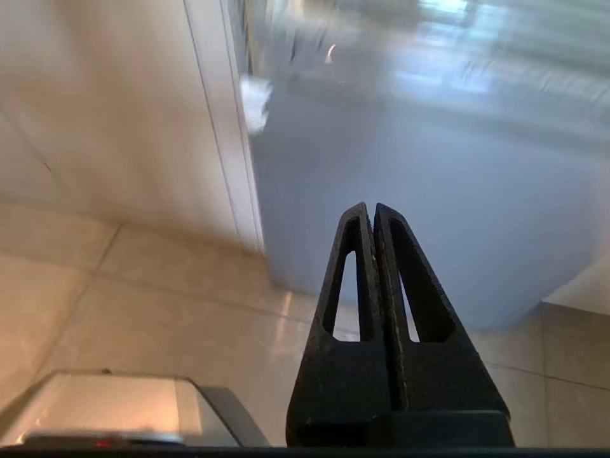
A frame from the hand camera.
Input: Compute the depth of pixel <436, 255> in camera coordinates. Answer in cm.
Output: 77.6 cm, roughly.
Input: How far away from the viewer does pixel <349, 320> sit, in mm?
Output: It's about 1025 mm away.
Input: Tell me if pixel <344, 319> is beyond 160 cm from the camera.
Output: no
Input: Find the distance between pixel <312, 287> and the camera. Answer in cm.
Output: Looks like 104.1 cm.
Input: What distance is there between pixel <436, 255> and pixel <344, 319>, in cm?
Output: About 34.2 cm, straight-line.
